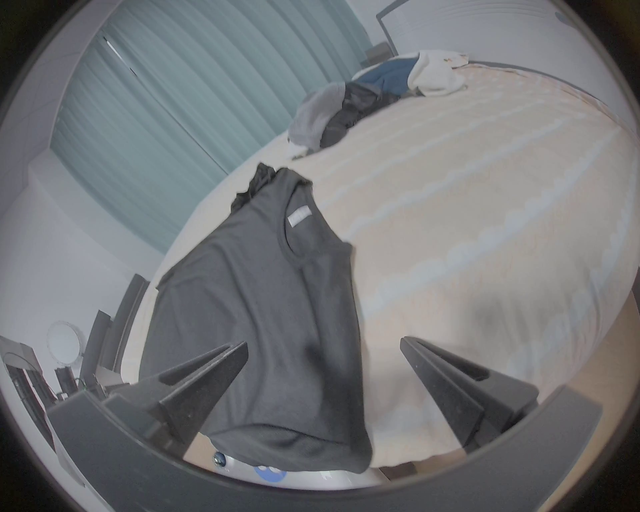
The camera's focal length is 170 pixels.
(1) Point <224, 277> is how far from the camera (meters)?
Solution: 0.249
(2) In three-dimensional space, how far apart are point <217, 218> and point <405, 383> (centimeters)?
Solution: 60.9
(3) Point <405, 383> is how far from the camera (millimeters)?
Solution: 80
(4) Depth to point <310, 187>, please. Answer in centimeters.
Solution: 26.6
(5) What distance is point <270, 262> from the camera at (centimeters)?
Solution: 20.7
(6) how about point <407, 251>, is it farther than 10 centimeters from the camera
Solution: yes
